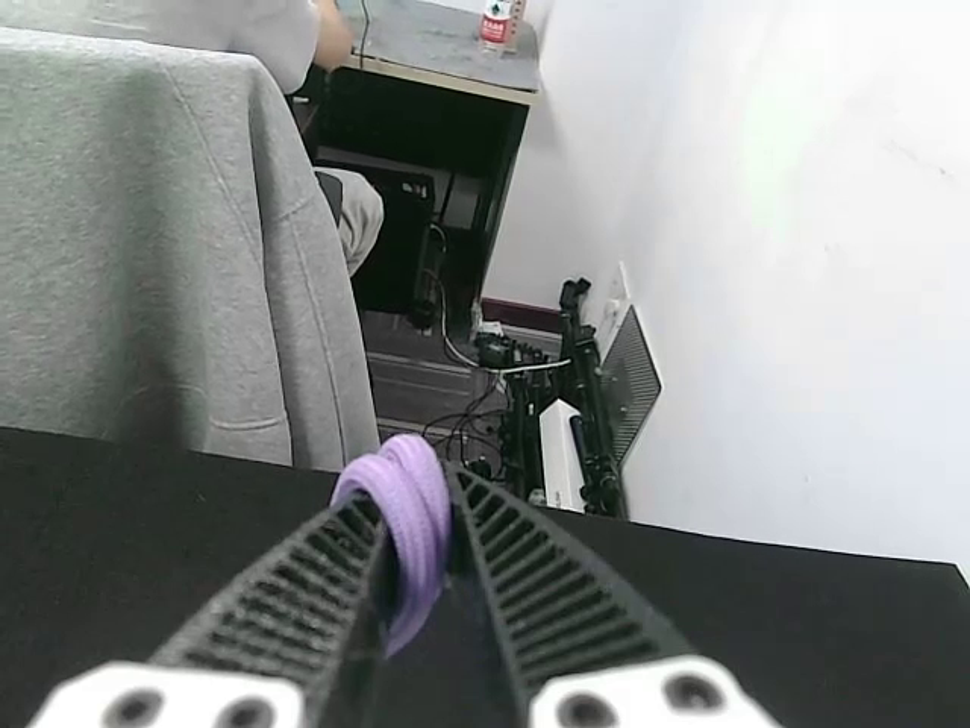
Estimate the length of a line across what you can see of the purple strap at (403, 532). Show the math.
Real size ≈ 2.9 cm
Endpoints: (374, 454), (431, 606)
Apparent size = √((431 − 374)² + (606 − 454)²) = 162 px
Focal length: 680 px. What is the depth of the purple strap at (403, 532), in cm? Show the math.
Depth = focal length × real size ÷ apparent size = 680 × 2.9 ÷ 162 = 12.2 cm
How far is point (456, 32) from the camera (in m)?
1.695
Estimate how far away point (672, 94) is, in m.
1.433
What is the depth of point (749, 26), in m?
1.137
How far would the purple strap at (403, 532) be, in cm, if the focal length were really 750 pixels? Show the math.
Depth = focal length × real size ÷ apparent size = 750 × 2.9 ÷ 162 = 13.4 cm
